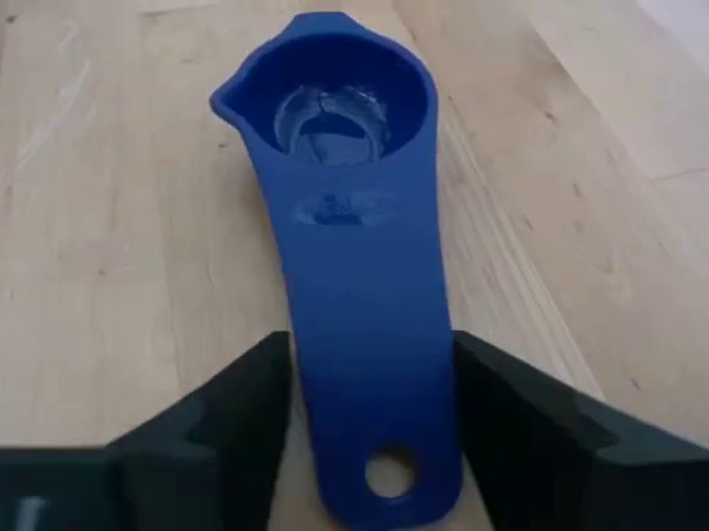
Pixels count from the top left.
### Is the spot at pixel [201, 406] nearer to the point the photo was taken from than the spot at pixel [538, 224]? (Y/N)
Y

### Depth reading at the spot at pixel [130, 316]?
4.2 inches

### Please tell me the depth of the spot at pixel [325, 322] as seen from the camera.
3.6 inches

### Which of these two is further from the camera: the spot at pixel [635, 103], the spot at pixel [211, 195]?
the spot at pixel [635, 103]

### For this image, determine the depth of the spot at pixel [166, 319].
4.2 inches

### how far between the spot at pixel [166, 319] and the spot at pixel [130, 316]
0.3 inches

